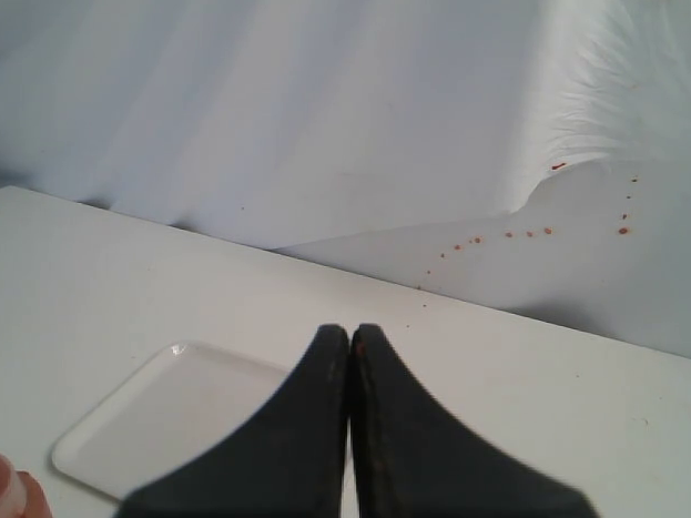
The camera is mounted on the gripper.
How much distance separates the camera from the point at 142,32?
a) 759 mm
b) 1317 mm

a) 759 mm

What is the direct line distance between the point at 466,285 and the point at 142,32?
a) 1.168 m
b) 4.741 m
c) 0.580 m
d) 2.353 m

c) 0.580 m

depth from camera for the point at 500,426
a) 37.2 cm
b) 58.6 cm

b) 58.6 cm

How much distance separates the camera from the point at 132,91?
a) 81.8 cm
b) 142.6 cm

a) 81.8 cm

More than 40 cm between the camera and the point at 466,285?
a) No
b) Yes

b) Yes

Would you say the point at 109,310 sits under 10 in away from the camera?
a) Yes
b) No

b) No

